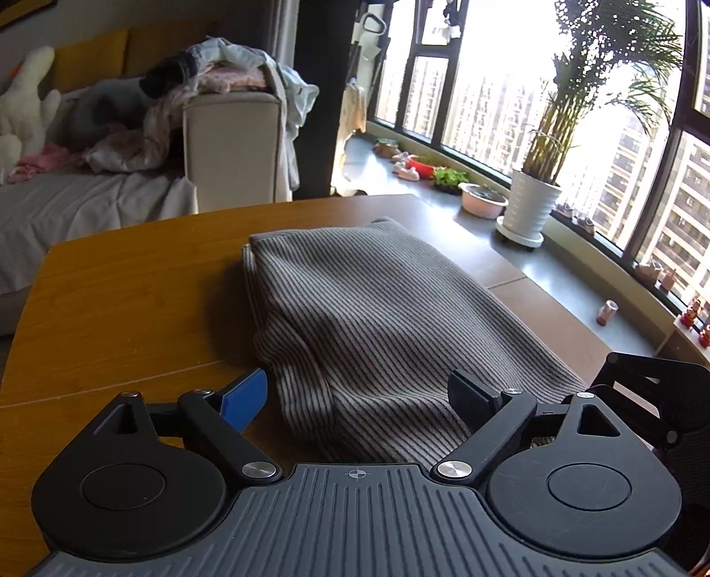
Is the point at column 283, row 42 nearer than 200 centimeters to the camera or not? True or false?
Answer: True.
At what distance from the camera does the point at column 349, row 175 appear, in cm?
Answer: 235.9 centimeters.
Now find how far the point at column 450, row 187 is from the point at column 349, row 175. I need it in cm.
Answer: 75.8 centimeters.
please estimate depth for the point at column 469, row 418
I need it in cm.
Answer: 11.6 centimeters.
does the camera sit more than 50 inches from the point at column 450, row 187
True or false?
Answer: True.
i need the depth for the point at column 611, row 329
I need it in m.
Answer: 1.262 meters.
